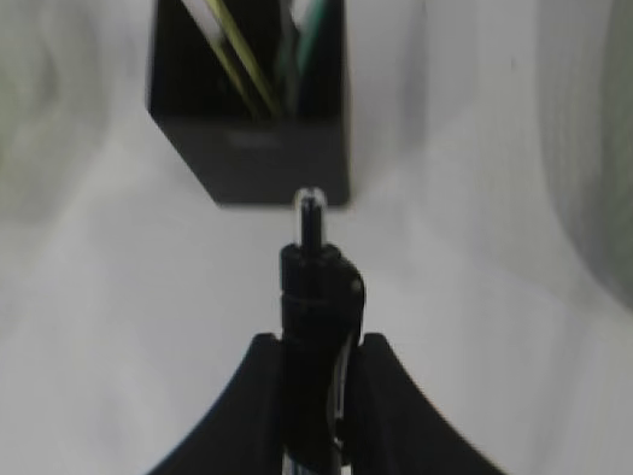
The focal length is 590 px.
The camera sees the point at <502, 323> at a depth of 30.0 cm.
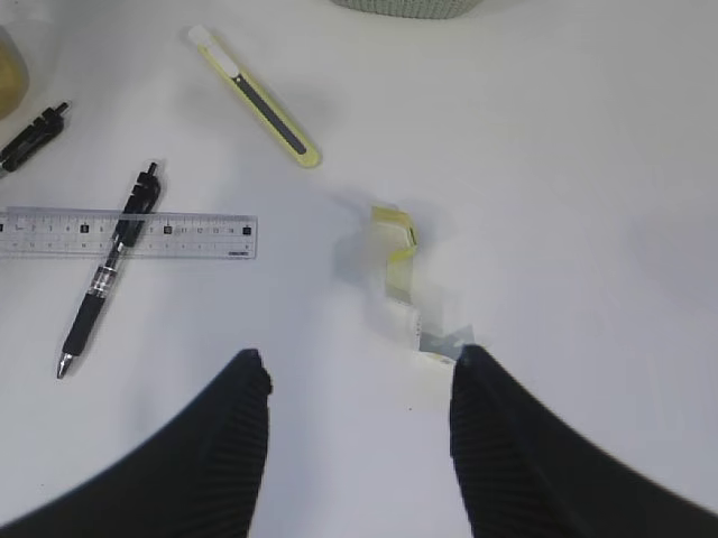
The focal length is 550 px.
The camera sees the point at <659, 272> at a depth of 36.5 cm.
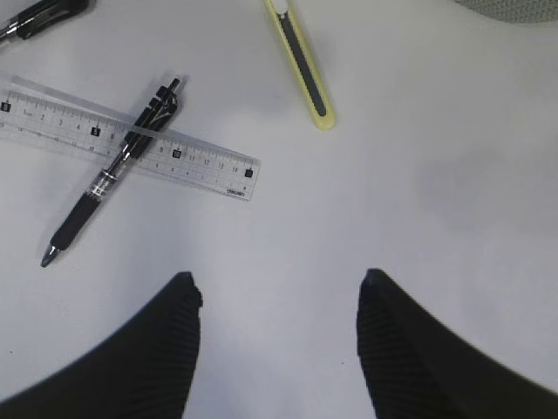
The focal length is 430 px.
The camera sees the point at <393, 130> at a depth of 30.8 cm.
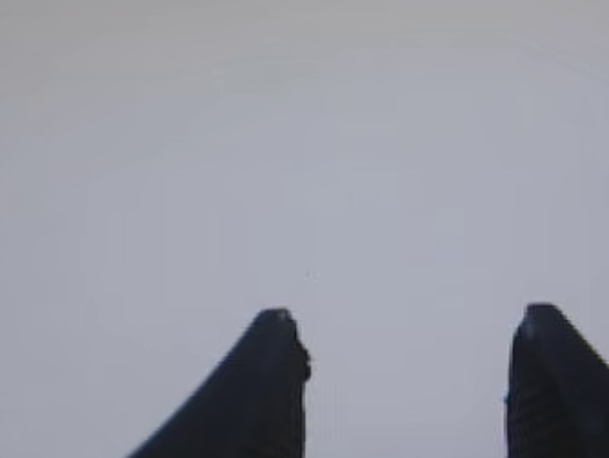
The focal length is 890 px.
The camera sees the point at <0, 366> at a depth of 38.7 cm.
